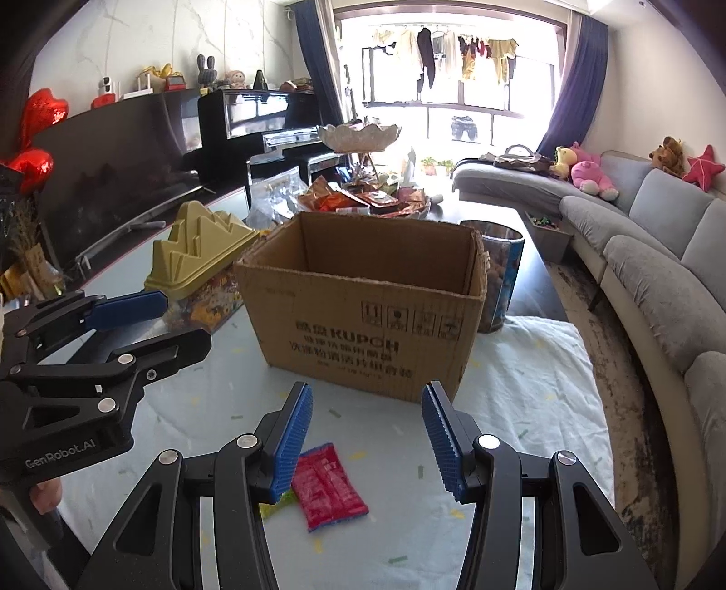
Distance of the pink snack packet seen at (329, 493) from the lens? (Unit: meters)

I'd say 0.20m.

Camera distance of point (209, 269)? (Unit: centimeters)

Depth: 36cm.

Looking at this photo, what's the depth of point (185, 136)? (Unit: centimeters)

Close to 132cm.

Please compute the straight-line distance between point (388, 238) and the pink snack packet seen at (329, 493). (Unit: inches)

The distance is about 11in.

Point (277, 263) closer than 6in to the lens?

Nope.

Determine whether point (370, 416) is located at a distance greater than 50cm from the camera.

Nope.

